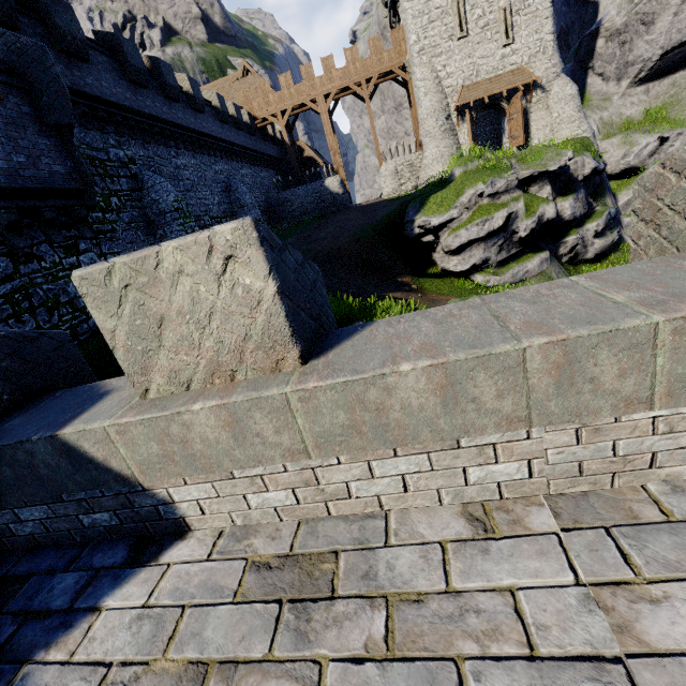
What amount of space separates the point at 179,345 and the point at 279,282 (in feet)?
2.78

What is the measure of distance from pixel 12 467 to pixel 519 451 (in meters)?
3.63

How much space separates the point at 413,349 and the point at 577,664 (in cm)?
154

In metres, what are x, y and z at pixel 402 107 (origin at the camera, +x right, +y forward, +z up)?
(9.61, 55.41, 38.01)

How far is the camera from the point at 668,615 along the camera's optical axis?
4.83ft

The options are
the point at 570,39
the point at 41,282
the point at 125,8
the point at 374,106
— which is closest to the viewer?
the point at 41,282

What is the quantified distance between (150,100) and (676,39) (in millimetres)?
37118

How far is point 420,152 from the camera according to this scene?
3120cm

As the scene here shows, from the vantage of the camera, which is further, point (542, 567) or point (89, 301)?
point (89, 301)

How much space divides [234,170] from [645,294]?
3117 centimetres

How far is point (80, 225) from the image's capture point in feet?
32.3

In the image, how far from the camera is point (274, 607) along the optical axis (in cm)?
194

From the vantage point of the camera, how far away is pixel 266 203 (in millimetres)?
33625

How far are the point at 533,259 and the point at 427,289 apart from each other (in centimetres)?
645

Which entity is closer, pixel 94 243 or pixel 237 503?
pixel 237 503

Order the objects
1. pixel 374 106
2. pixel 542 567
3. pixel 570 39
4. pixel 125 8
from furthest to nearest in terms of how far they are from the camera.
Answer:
pixel 125 8
pixel 374 106
pixel 570 39
pixel 542 567

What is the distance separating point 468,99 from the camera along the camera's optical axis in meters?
26.3

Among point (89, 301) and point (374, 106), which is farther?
point (374, 106)

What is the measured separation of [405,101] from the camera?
5403 cm

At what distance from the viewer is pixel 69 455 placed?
8.16ft

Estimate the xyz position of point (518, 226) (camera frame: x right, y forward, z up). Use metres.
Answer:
(9.13, 17.88, 6.06)

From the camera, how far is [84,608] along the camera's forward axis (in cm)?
232

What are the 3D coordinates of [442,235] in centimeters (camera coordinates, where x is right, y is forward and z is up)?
(522, 1806, 567)
